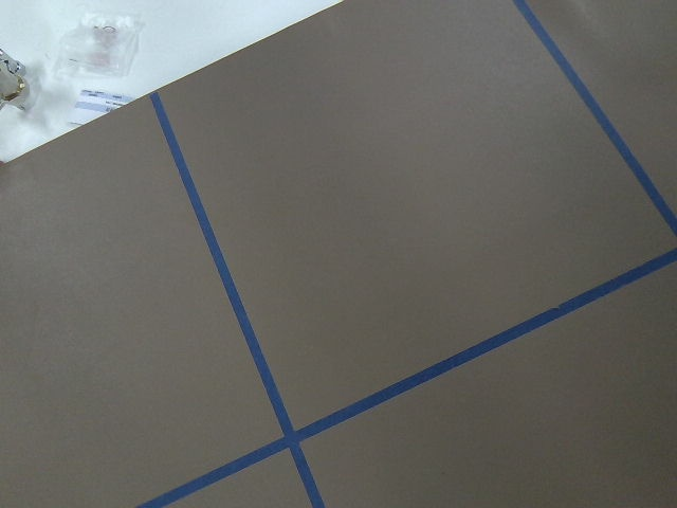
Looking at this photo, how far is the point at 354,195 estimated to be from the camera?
49.6cm

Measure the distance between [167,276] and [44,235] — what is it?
15.1cm

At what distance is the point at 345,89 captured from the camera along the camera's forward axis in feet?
1.722

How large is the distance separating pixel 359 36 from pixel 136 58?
0.328 m

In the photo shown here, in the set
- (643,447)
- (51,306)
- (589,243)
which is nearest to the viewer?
(643,447)

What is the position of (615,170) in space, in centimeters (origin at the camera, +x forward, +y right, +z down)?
(47.1, 26.6, -8.2)

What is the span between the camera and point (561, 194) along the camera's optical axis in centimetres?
47.2

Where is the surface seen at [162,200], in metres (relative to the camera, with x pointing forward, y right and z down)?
(0.520, -0.186, -0.059)

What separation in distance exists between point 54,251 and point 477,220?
0.439 meters

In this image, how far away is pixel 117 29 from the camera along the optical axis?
68.3 centimetres

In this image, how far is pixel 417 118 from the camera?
50.8cm

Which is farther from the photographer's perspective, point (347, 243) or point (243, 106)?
point (243, 106)

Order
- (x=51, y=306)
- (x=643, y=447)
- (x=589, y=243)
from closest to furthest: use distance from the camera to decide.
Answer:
(x=643, y=447) → (x=589, y=243) → (x=51, y=306)

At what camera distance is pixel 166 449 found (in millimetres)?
460

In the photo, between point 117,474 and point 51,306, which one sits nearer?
point 117,474

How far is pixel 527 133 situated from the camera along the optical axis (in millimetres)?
490

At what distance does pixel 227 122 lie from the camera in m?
0.532

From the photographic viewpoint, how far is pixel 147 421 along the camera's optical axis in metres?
0.468

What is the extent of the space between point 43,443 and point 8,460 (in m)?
0.038

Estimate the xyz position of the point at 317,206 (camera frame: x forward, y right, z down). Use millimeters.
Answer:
(498, -21, -50)

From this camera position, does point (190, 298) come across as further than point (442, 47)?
No

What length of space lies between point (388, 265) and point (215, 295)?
17.5 cm

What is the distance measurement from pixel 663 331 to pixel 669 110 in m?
0.217
